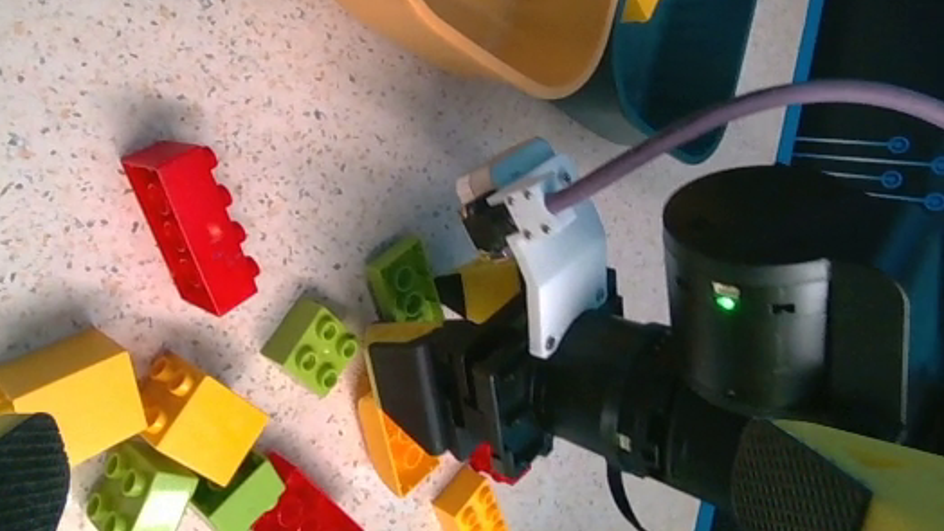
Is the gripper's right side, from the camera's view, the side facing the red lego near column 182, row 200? No
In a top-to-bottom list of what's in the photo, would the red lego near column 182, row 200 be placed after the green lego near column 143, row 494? No
